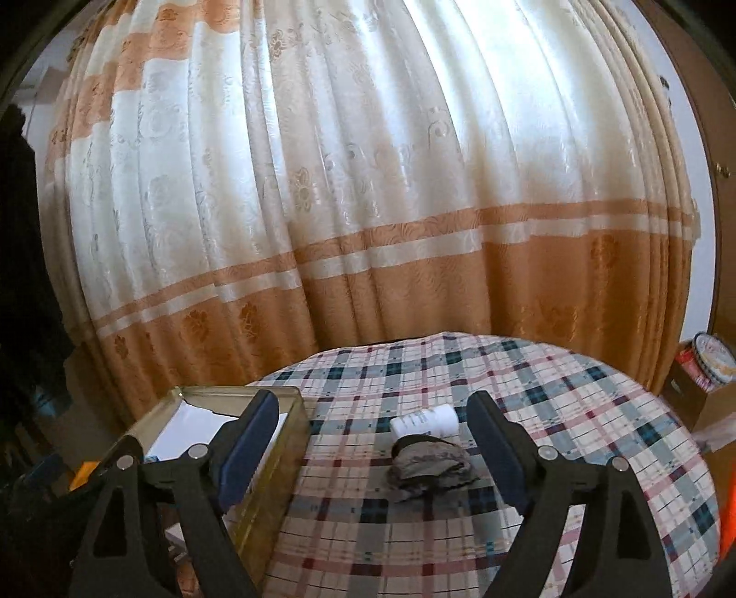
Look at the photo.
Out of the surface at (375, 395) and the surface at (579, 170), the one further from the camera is the surface at (579, 170).
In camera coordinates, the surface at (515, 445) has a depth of 0.073m.
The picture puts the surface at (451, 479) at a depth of 0.172m.
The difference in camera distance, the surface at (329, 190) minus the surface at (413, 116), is 0.080m.
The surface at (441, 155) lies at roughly 0.361m from the camera.
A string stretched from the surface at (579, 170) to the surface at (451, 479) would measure 0.577m.
